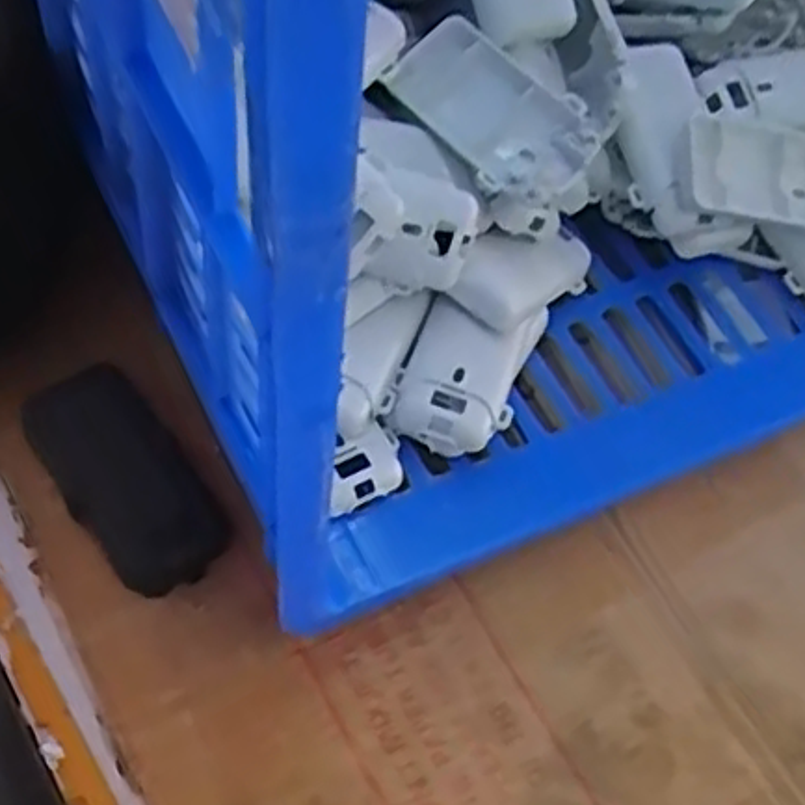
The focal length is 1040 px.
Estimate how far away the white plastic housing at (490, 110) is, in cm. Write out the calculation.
Edges: (424, 37), (573, 186)
Real size ≈ 9.1 cm
Size in the image = √((573 - 424)² + (186 - 37)²) = 211 px
Distance from the camera = focal length × real size / size in the image = 1040 × 9.1 / 211 = 44.9 cm
